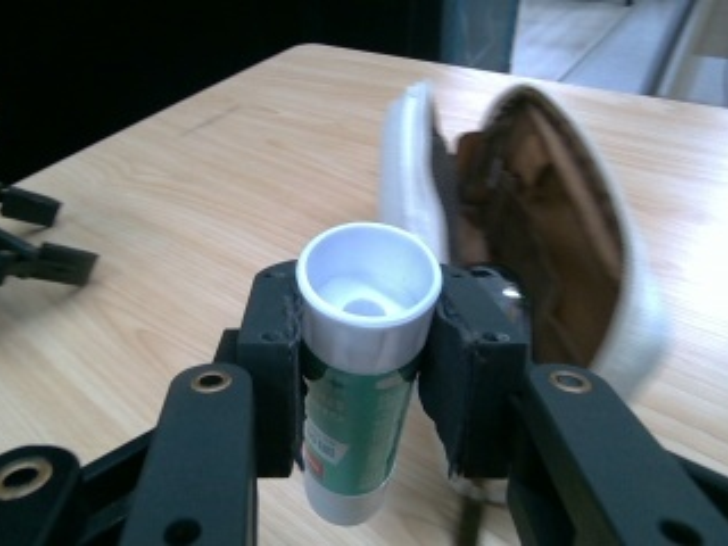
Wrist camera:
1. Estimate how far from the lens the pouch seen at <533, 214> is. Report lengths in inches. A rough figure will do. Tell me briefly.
10 inches.
